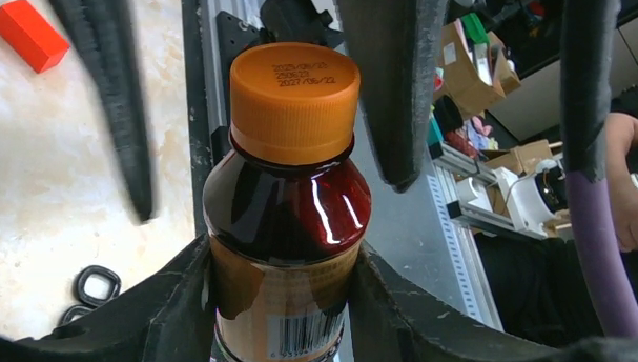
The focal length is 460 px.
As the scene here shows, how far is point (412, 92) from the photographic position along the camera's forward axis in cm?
10.2

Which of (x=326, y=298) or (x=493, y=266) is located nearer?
(x=326, y=298)

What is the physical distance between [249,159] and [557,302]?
110.8 centimetres

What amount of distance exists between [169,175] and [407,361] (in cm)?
37.8

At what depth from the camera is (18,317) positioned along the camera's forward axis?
0.908ft

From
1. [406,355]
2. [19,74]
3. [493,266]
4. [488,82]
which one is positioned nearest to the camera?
[406,355]

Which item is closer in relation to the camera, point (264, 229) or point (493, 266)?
point (264, 229)

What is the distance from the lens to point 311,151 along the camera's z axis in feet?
0.317

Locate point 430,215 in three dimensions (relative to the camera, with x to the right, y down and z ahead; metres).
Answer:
(0.186, 0.058, 0.787)

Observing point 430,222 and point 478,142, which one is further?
point 478,142

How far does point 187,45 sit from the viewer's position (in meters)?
0.515

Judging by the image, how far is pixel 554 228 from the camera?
1100mm

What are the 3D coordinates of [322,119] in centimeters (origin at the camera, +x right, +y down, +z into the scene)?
(0.0, -1.2, 9.3)

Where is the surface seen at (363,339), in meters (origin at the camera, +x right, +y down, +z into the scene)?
(0.011, 0.040, 0.116)

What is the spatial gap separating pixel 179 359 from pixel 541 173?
1107 mm

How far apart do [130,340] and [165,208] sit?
0.351 metres

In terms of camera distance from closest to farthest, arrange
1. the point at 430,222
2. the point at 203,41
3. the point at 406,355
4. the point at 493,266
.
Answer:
the point at 406,355 → the point at 203,41 → the point at 430,222 → the point at 493,266

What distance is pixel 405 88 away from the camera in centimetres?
10.4

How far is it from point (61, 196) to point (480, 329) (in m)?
0.339

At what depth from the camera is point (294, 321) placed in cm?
12.1

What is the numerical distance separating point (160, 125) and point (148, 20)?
13.4 cm

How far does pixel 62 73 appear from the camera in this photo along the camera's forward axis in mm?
376

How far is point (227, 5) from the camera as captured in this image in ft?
1.985
